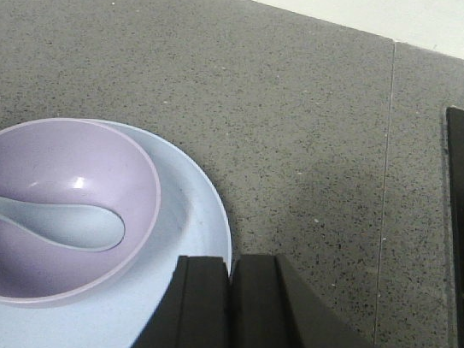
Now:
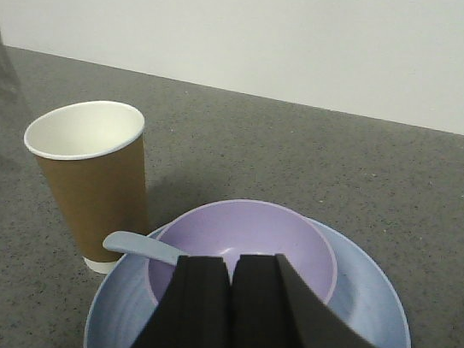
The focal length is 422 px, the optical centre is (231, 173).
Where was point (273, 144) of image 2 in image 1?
[114, 27]
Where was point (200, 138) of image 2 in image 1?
[21, 17]
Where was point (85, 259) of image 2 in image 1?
out of view
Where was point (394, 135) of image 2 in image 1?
[249, 18]
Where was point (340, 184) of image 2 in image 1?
[187, 80]
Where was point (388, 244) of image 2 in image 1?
[229, 149]
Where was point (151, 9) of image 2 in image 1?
out of view
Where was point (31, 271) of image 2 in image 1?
out of view
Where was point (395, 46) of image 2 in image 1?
out of view
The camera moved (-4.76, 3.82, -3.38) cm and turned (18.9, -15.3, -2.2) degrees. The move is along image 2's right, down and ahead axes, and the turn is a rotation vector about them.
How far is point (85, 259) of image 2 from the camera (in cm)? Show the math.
In image 1: out of view, so can't triangulate
Depth ≈ 37.4 cm
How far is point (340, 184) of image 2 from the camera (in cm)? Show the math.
In image 1: (187, 80)
Lens distortion: small
Without the rotation = (187, 80) rotated by (-18.9, 15.3, 2.2) degrees = (302, 222)
Disparity in x = 302 - 340 = -38 px
Pixels from centre = 302 - 231 = 71 px
Depth = (focal length × move right - pixels from centre × move ahead) / disparity = (422 × (-4.76) - 71 × (-3.38)) / (-38) = (-2008.72 - (-239.98)) / (-38) = -1768.74 / (-38) = 46.5 cm
